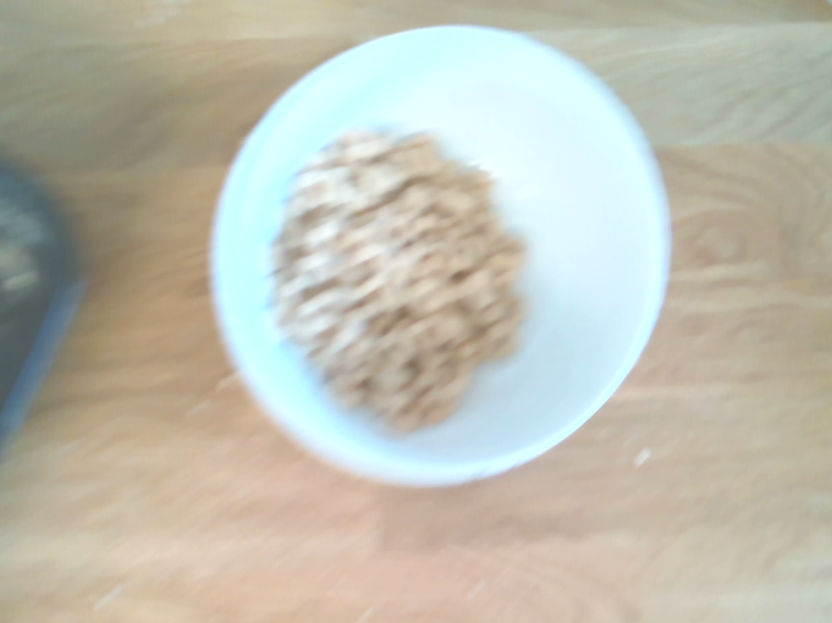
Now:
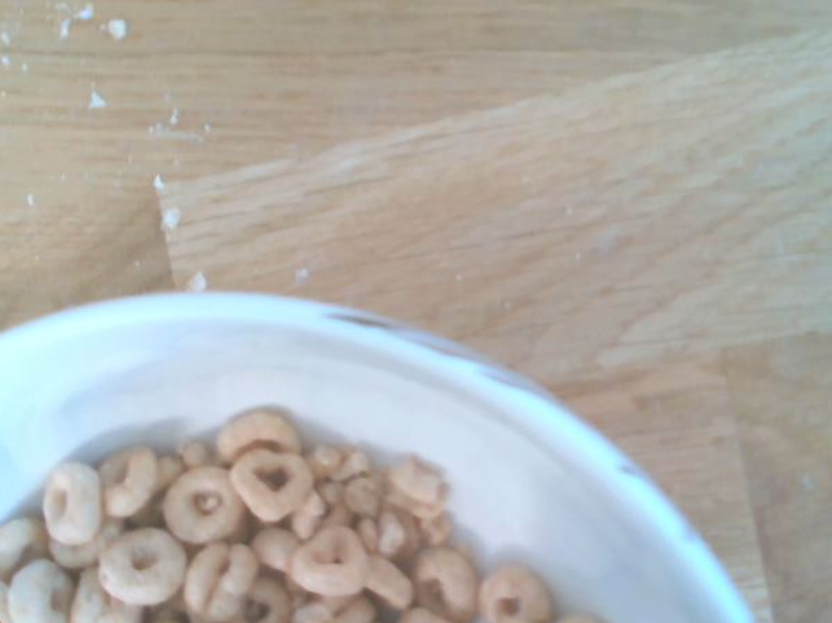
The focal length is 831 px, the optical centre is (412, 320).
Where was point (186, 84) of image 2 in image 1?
out of view
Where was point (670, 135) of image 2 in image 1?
[605, 53]
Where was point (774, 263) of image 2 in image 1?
[640, 112]
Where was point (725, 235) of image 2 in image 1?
[622, 98]
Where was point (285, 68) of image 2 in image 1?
out of view
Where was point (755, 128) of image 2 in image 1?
[638, 57]
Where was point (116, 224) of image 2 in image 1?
[344, 46]
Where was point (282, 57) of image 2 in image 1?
out of view
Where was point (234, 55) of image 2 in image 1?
out of view
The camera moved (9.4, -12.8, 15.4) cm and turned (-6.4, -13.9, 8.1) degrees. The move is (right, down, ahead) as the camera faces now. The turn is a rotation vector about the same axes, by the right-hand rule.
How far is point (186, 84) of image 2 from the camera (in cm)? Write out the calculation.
Same point in image 1: out of view, so can't triangulate
Estimated depth: about 16.3 cm
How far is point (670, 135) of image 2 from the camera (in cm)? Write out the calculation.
Same point in image 1: (605, 53)
Lens distortion: small
Without the rotation = (605, 53) rotated by (6.4, 13.9, -8.1) degrees = (796, -127)
Shift in y = -127 - 135 = -262 px
Pixels from centre = -127 - 320 = -447 px
Depth = (focal length * move down - pixels from centre * move ahead) / shift = (831 * (-12.8) - (-447) * 15.4) / (-262) = (-10636.8 - (-6883.8)) / (-262) = -3753 / (-262) = 14.3 cm
